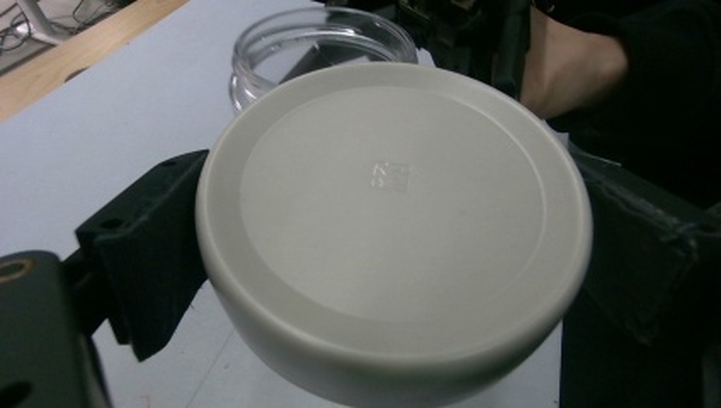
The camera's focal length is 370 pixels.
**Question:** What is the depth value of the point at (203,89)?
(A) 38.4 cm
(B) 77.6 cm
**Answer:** (A) 38.4 cm

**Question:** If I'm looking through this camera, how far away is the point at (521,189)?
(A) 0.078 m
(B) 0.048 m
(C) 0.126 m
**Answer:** (A) 0.078 m

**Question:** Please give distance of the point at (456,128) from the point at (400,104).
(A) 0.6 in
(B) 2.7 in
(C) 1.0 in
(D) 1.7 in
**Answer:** (A) 0.6 in

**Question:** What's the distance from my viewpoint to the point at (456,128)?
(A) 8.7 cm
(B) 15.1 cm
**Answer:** (A) 8.7 cm

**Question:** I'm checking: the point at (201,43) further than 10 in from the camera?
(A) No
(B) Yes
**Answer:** (B) Yes

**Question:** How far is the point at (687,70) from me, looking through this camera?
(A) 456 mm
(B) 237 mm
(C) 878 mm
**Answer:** (B) 237 mm

